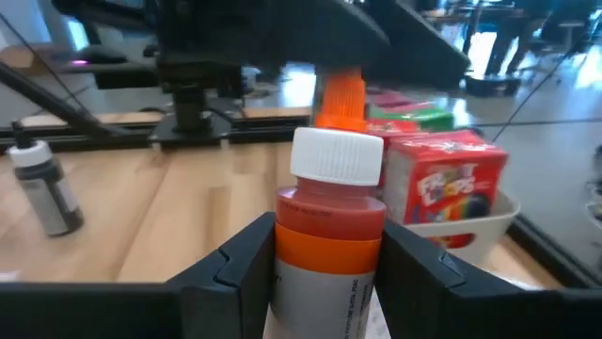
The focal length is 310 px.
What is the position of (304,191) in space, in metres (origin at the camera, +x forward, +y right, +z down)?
(0.087, 0.002, 0.006)

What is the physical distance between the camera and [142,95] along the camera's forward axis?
29.37 inches

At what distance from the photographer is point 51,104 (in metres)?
0.44

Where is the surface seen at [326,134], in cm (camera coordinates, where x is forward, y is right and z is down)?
(8.3, 0.8, -1.0)

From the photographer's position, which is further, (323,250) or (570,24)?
(570,24)

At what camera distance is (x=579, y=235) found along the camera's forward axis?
154.4 centimetres

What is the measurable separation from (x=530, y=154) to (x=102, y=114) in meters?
2.79

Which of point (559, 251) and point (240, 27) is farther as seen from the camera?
point (559, 251)

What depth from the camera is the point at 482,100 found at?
3495 mm

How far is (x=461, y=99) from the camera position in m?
3.56

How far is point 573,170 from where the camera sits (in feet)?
6.95

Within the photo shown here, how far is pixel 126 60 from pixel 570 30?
463.7cm

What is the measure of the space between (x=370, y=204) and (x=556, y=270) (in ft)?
0.96

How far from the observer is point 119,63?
75.7 cm

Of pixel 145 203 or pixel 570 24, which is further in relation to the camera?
pixel 570 24

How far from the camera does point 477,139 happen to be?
228 mm

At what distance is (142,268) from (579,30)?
490.2cm

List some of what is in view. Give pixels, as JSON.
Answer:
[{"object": "orange band", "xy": [293, 252]}]
